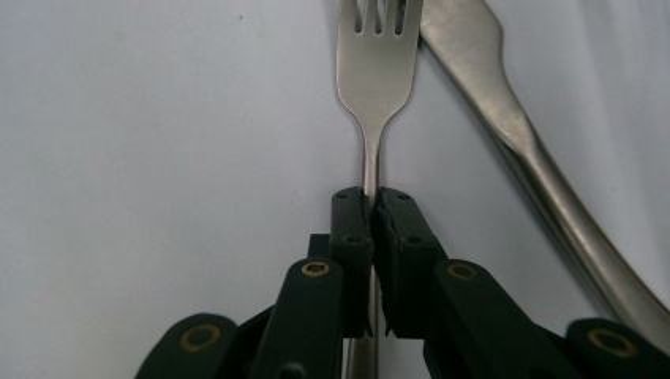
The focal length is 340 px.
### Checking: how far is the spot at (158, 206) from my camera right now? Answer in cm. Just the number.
10.6

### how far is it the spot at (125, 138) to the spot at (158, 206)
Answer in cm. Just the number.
2.3

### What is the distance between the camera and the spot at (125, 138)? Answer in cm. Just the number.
10.4

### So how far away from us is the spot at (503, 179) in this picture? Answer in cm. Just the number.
10.6

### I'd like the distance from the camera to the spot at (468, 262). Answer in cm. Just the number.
6.7

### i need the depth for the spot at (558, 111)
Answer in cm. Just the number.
10.5

